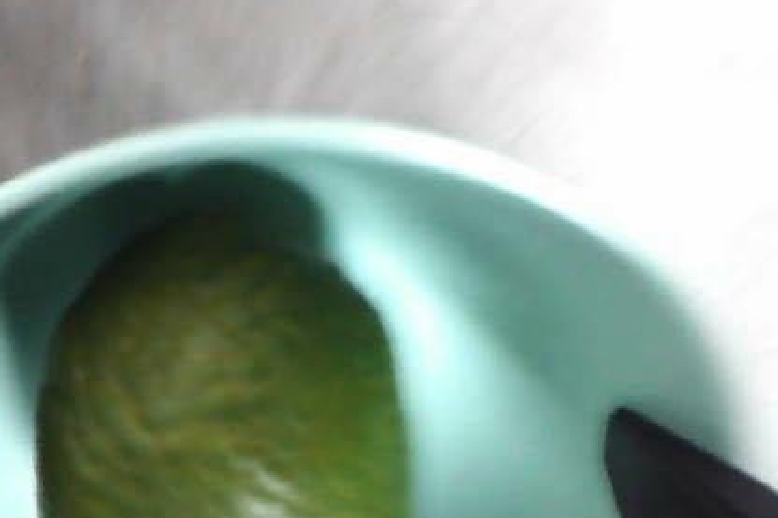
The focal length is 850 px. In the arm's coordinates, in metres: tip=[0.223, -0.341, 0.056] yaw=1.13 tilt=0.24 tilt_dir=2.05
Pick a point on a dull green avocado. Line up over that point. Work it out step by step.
Dull green avocado: pixel (225, 477)
Going straight down, the gripper lands at: (305, 436)
Offset right in the picture ≈ -0.012 m
Offset up in the picture ≈ 0.003 m
Picture right, in the arm's axes = (cos(yaw), sin(yaw)) = (cos(1.13), sin(1.13)) = (0.427, 0.904)
Picture up, in the arm's axes = (-sin(yaw), cos(yaw)) = (-0.904, 0.427)
Move = offset right × picture right + offset up × picture up = -0.012 × (0.427, 0.904) + 0.003 × (-0.904, 0.427) = (-0.008, -0.010) m
Target = tip + move = (0.223, -0.341) + (-0.008, -0.010) = (0.215, -0.351) m
Length of the move = √((-0.008)² + (-0.010)²) = 0.013 m
Lined up to begin with (within 0.02 m)? 0.013 < 0.02, so yes
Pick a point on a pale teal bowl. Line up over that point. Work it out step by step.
Pale teal bowl: pixel (509, 346)
Going straight down, the gripper lands at: (305, 436)
Offset right in the picture ≈ 0.039 m
Offset up in the picture ≈ 0.006 m
Picture right, in the arm's axes = (cos(yaw), sin(yaw)) = (cos(1.13), sin(1.13)) = (0.427, 0.904)
Picture up, in the arm's axes = (-sin(yaw), cos(yaw)) = (-0.904, 0.427)
Move = offset right × picture right + offset up × picture up = 0.039 × (0.427, 0.904) + 0.006 × (-0.904, 0.427) = (0.011, 0.038) m
Target = tip + move = (0.223, -0.341) + (0.011, 0.038) = (0.234, -0.303) m
Length of the move = √(0.011² + 0.038²) = 0.040 m
Lined up to begin with (within 0.02 m)? 0.040 ≥ 0.02, so no
